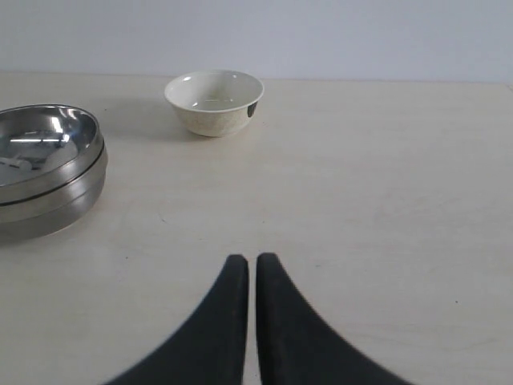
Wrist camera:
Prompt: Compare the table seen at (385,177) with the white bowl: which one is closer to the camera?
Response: table

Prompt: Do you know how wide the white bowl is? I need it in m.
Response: 0.106

